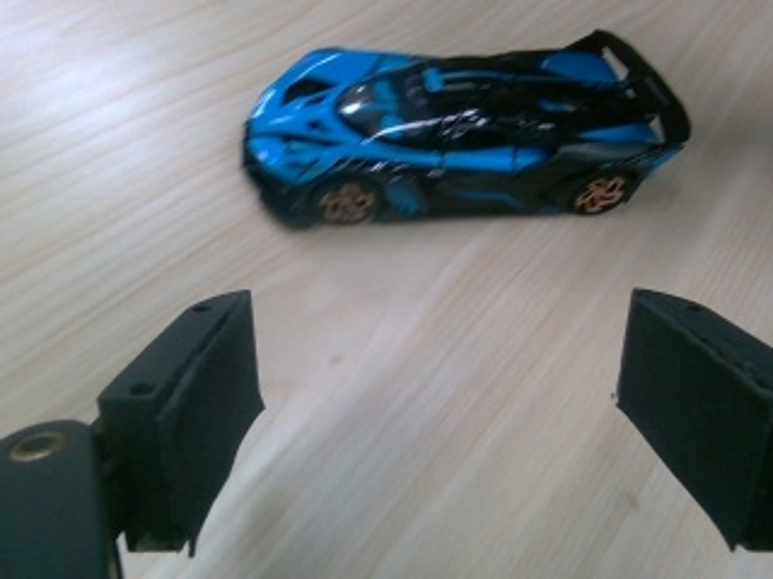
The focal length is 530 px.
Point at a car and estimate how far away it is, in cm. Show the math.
Position in the image: (392, 136)
Endpoints: (246, 136), (688, 119)
Size in the image = sqrt((688 - 246)^2 + (136 - 119)^2) = 442 px
Physical size ≈ 14.8 cm
Depth = focal length * physical size / size in the image = 530 * 14.8 / 442 = 17.7 cm
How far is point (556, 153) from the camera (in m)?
0.170
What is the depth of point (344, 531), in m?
0.125
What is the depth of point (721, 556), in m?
0.131
